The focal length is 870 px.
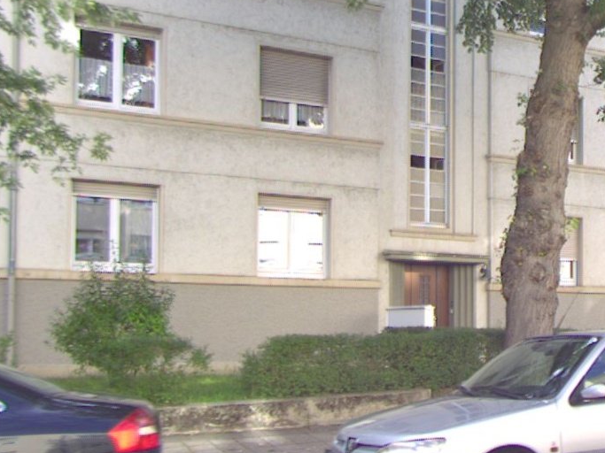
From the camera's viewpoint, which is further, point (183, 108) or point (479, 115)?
point (479, 115)

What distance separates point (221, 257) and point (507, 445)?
517 inches

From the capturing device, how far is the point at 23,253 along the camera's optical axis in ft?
56.9

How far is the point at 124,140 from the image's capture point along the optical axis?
59.3 ft

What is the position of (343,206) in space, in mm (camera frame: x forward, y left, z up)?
(19500, -939, 428)

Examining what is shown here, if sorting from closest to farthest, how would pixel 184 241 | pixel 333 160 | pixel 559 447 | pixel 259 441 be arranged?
pixel 559 447
pixel 259 441
pixel 184 241
pixel 333 160

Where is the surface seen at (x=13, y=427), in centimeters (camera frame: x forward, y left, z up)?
(442, 134, -93)

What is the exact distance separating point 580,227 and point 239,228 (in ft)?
28.9

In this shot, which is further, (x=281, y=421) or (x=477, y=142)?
(x=477, y=142)

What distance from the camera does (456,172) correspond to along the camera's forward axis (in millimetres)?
20686

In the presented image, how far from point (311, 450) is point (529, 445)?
13.1ft

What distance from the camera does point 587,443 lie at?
5.54 m

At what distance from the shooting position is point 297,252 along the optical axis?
64.8ft

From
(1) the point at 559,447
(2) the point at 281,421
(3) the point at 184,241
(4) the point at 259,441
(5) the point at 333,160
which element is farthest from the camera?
(5) the point at 333,160

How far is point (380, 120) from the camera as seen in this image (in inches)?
791

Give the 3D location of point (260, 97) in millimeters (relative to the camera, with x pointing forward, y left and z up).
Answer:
(19523, 808, 2634)

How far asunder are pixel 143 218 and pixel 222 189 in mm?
1676

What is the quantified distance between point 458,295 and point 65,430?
16760 millimetres

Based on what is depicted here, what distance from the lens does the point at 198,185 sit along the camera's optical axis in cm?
1848

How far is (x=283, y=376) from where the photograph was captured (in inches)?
447

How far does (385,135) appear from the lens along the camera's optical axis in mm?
20064

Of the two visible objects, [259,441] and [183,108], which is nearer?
[259,441]

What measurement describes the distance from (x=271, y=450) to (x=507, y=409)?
4283 mm
